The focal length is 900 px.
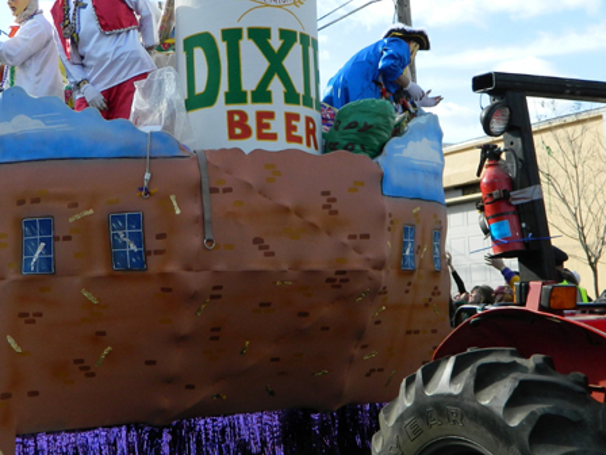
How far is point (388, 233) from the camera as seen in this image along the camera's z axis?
15.0ft

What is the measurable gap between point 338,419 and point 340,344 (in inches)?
23.4

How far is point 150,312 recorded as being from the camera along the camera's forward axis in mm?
4150

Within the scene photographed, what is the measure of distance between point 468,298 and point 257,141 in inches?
265

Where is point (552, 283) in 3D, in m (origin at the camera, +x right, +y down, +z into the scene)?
(0.85, 0.19, 3.15)

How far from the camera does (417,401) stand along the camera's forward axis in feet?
9.33

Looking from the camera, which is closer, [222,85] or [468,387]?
[468,387]

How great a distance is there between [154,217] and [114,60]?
1300 mm

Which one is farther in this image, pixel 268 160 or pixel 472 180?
pixel 472 180

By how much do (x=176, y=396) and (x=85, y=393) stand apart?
45cm

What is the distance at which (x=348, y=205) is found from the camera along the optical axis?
175 inches

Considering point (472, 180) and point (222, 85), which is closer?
point (222, 85)

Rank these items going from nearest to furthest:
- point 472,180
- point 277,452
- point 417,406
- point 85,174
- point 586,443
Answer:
point 586,443, point 417,406, point 85,174, point 277,452, point 472,180

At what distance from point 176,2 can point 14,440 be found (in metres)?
2.28

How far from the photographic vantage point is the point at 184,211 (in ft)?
13.5

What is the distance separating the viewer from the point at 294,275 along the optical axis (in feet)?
14.1

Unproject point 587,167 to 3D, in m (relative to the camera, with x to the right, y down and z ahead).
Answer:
(6.20, -1.32, 19.87)

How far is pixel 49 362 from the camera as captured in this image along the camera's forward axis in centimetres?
406

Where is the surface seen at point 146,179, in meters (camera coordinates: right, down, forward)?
(-0.71, -0.22, 4.06)

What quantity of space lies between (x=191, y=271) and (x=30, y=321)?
74cm

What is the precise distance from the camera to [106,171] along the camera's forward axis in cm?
403

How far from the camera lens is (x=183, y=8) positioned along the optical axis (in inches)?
180

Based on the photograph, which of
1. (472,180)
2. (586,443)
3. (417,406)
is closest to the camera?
(586,443)
